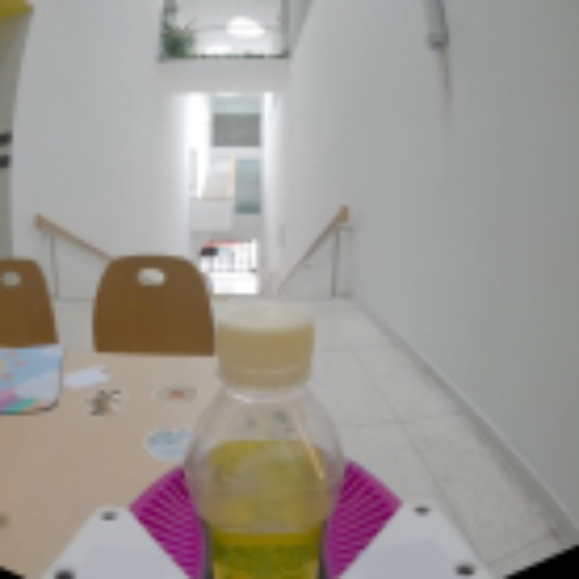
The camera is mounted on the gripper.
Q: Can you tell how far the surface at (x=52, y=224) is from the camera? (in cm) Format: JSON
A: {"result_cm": 336.0}
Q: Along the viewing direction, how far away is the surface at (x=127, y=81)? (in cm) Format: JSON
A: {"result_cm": 506.3}
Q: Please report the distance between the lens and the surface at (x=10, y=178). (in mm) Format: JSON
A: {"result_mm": 2591}
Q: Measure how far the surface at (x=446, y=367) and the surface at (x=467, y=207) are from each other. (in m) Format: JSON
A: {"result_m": 0.903}
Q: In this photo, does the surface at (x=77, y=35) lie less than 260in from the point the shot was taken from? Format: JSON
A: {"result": true}
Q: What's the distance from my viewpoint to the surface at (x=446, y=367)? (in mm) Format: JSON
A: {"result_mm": 1964}
